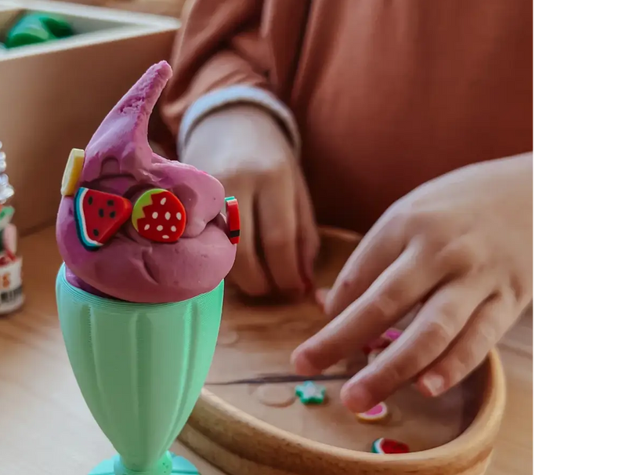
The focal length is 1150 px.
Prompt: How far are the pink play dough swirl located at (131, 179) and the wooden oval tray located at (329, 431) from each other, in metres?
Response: 0.154 m

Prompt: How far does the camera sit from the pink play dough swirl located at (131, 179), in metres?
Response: 0.409 m

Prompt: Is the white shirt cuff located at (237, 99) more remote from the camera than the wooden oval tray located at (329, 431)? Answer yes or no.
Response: yes

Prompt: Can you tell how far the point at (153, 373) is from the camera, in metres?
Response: 0.425 m

